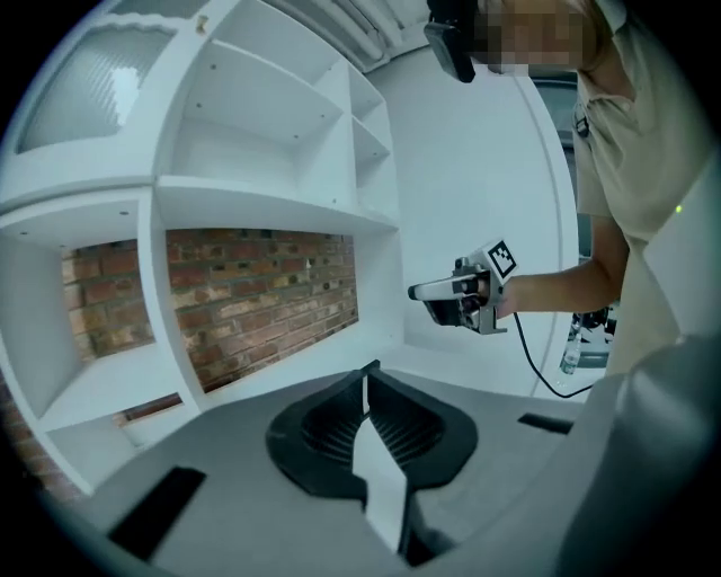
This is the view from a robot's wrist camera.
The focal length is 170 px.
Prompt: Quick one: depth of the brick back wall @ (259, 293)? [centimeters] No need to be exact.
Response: 52 centimeters

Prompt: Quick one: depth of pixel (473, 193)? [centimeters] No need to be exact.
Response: 70 centimeters

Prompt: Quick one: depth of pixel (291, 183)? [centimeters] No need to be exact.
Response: 50 centimeters

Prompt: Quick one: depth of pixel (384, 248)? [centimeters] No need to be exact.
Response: 71 centimeters

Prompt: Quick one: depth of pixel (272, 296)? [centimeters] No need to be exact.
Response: 56 centimeters

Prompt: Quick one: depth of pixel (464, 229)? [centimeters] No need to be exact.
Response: 76 centimeters

